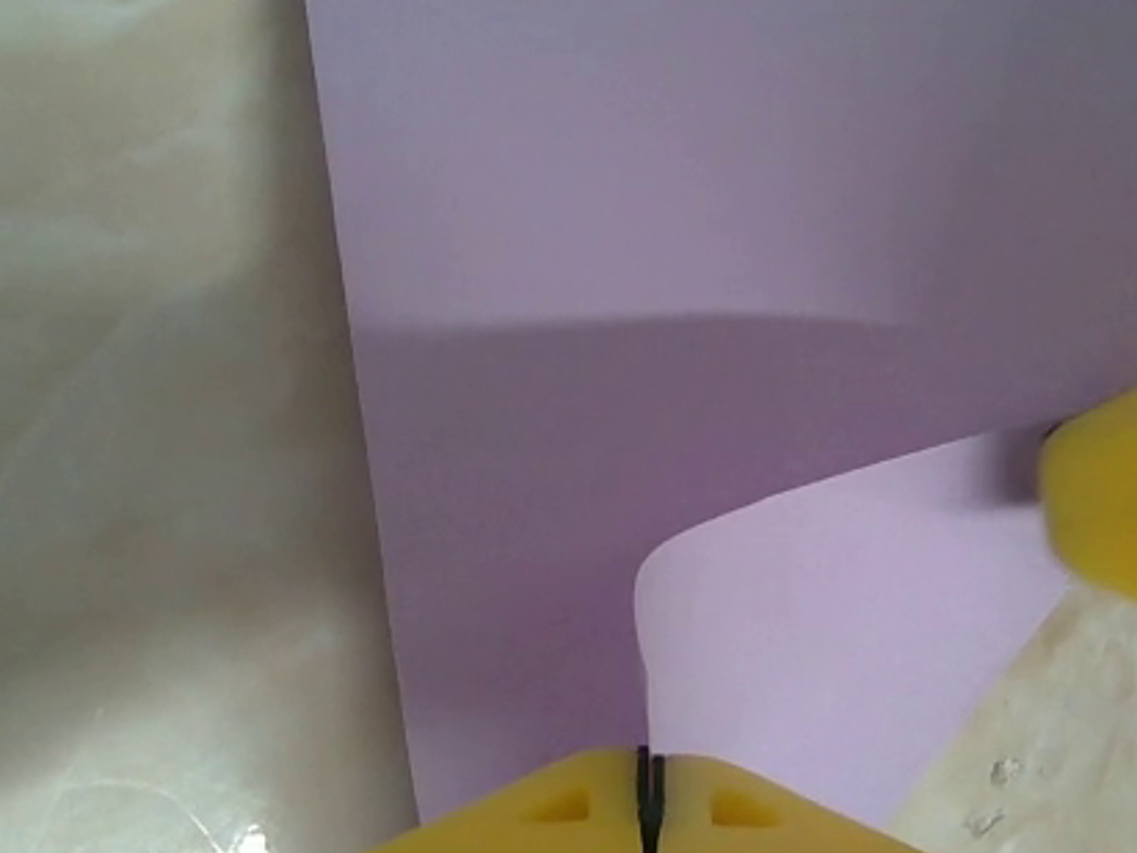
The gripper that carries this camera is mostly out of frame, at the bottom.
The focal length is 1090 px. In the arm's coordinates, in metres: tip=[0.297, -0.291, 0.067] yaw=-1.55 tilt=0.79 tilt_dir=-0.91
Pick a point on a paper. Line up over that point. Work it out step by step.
Paper: pixel (738, 64)
Spot straight below the gripper: (400, 695)
Error right in the picture ≈ 0.037 m
Error up in the picture ≈ 0.078 m
Picture right, in the arm's axes = (cos(yaw), sin(yaw)) = (cos(-1.55), sin(-1.55)) = (0.021, -1.000)
Picture up, in the arm's axes = (-sin(yaw), cos(yaw)) = (1.000, 0.021)
Move = error right × picture right + error up × picture up = 0.037 × (0.021, -1.000) + 0.078 × (1.000, 0.021) = (0.079, -0.035) m
Target = tip + move = (0.297, -0.291) + (0.079, -0.035) = (0.376, -0.326) m
Length of the move = √(0.079² + (-0.035)²) = 0.086 m
Lined up before moving (within 0.02 m)? 0.086 ≥ 0.02, so no
